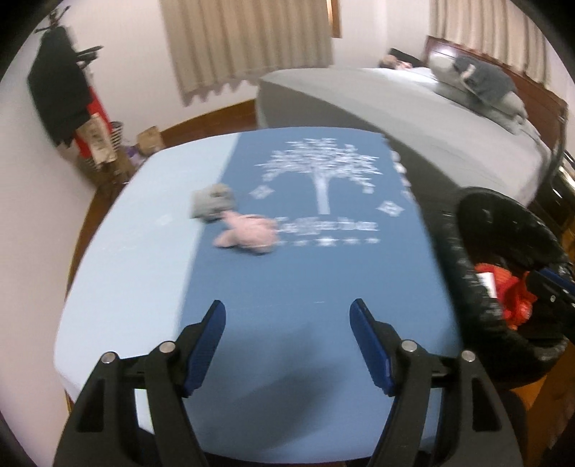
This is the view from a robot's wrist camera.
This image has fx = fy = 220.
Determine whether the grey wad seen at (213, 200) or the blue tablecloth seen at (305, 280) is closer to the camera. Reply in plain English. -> The blue tablecloth is the nearer one.
